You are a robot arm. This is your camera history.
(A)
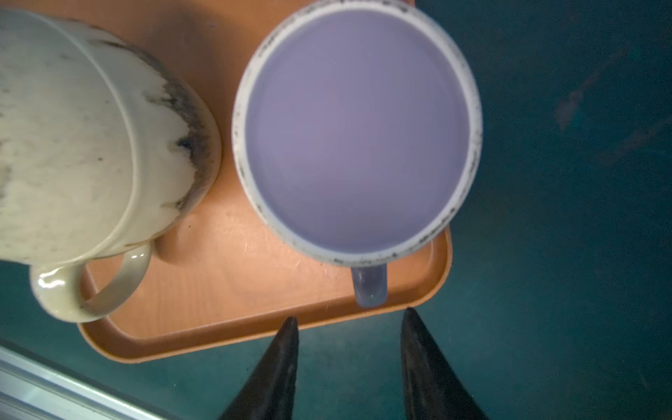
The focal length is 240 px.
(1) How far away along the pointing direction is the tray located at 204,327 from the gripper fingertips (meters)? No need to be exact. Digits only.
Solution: 0.06
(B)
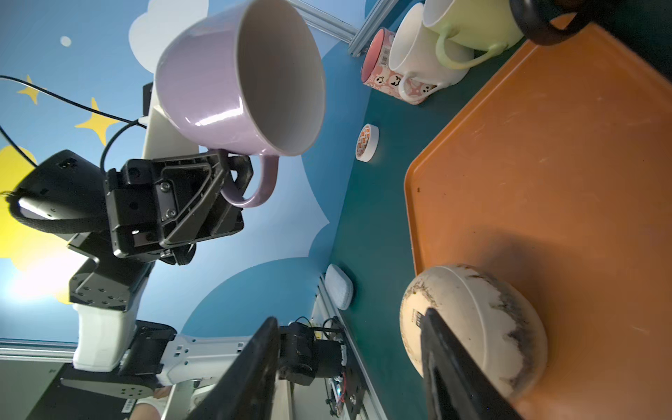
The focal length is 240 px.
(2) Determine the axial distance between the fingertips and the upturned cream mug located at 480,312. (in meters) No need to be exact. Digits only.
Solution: 0.05
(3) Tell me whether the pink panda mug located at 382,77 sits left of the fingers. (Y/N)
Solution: N
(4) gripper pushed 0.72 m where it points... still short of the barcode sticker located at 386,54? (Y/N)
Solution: N
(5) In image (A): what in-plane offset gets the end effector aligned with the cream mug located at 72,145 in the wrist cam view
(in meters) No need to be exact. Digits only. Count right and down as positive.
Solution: -0.09, -0.06
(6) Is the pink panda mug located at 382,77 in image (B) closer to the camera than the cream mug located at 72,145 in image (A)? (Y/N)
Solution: N
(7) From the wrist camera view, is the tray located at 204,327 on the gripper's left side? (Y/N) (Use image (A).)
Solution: Y
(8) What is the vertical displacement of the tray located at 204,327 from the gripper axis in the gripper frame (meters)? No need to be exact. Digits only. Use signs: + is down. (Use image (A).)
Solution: +0.08
